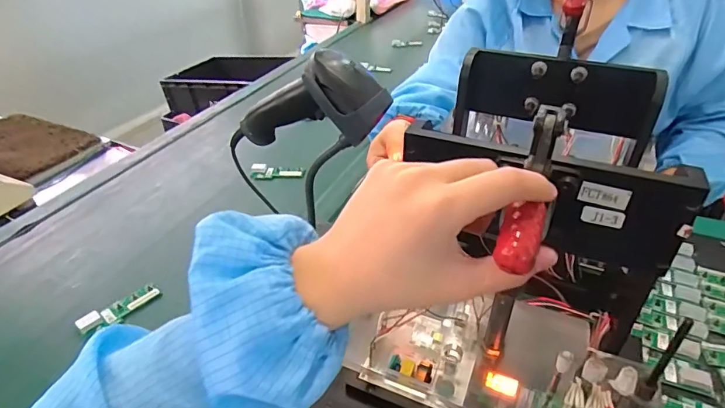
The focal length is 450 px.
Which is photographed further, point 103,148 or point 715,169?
point 103,148

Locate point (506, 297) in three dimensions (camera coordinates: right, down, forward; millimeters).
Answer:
(111, 73, 345)

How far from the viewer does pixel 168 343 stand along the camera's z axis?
0.239m

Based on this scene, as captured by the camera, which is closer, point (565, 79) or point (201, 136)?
point (565, 79)

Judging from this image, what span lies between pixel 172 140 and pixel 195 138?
0.051 meters

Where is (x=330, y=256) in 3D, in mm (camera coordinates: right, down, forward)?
(-17, 29, 244)

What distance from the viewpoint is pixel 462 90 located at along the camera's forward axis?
0.509 m

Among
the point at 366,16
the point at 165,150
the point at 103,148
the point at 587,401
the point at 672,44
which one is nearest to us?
the point at 587,401

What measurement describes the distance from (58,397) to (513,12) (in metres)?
0.811

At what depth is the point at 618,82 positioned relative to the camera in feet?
1.512

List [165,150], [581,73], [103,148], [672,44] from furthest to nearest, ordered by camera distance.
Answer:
[103,148] → [165,150] → [672,44] → [581,73]

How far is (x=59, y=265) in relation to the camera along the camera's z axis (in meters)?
0.645

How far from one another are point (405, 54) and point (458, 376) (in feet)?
3.845

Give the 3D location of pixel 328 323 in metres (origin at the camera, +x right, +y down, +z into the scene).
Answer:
(-0.018, 0.065, 0.242)

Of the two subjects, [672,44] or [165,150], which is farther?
[165,150]

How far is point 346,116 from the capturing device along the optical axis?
0.438 meters

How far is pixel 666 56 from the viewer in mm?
738

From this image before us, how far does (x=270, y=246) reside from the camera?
0.246 meters

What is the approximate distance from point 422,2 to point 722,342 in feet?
5.491

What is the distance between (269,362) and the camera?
221 millimetres

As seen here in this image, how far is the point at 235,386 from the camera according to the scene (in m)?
0.216

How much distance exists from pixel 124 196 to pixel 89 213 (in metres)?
0.059

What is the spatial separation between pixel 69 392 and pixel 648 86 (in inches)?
20.63
